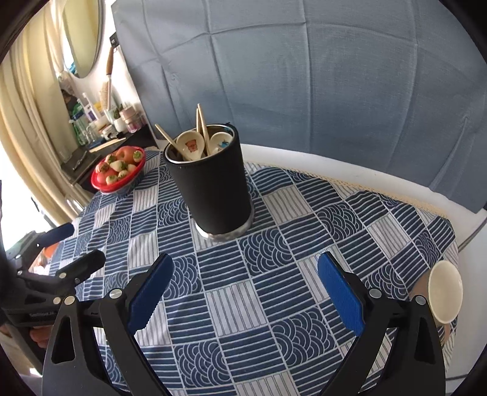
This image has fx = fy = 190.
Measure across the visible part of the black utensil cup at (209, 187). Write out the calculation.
True size ~ 9.6 cm
Edge pixels: (184, 199), (244, 171)
Size in pixels = sqrt((244 - 184)**2 + (199 - 171)**2) = 66 px
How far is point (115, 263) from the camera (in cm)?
31.0
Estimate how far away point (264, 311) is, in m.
0.229
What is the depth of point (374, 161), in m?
0.345
